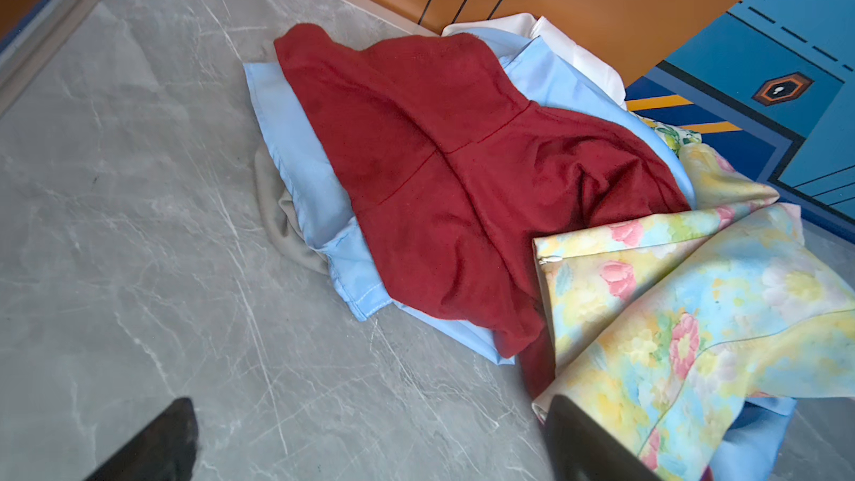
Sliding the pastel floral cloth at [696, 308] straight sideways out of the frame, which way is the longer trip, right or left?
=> Left
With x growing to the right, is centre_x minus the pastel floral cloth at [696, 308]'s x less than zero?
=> Yes
